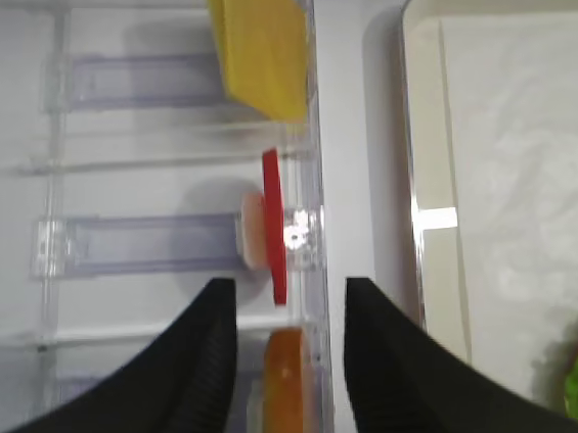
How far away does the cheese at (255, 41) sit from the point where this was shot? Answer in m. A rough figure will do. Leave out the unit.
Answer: 0.27
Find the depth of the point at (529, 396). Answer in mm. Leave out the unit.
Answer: 307
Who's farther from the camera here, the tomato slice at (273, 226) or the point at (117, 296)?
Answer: point at (117, 296)
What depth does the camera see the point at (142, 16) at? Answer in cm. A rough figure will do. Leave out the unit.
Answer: 35
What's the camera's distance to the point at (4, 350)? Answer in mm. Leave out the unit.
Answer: 321
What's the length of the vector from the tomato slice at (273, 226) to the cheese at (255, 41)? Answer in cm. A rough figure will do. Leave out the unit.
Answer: 10
